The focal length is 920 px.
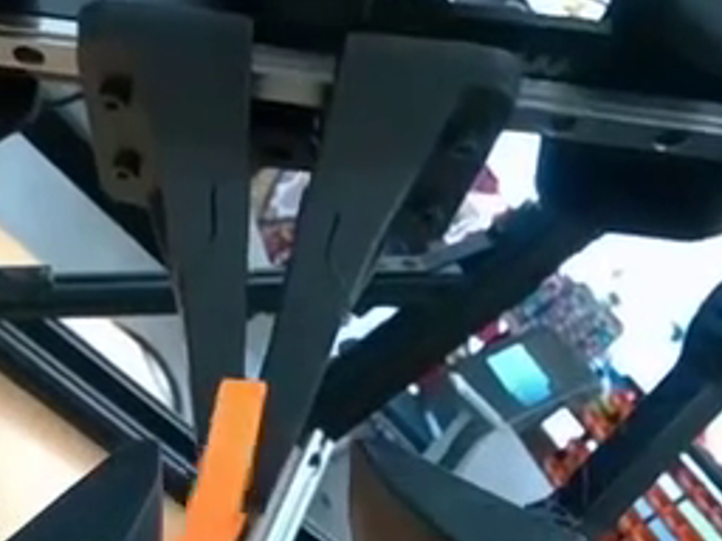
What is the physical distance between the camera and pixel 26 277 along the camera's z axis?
0.500 metres

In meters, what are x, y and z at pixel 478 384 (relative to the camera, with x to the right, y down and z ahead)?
(0.409, 0.422, 3.481)

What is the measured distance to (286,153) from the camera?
18.3cm

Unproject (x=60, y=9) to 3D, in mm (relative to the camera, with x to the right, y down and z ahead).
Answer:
(-57, -50, 170)

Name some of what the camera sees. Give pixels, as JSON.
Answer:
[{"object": "band", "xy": [215, 491]}]

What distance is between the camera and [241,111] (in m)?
0.150

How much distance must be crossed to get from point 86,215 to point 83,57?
0.732 metres

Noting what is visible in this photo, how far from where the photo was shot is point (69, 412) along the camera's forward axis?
1.771ft

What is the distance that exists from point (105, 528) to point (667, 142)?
0.140 m

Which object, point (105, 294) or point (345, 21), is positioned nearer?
point (345, 21)

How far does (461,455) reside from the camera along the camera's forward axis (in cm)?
327.5

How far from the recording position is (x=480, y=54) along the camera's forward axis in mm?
152

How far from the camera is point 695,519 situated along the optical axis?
12.005ft

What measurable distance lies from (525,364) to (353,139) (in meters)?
3.701

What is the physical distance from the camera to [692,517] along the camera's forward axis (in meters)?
3.672

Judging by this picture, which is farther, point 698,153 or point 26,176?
point 26,176

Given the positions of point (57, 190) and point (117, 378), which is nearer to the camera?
point (117, 378)

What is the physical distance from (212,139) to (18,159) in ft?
2.338
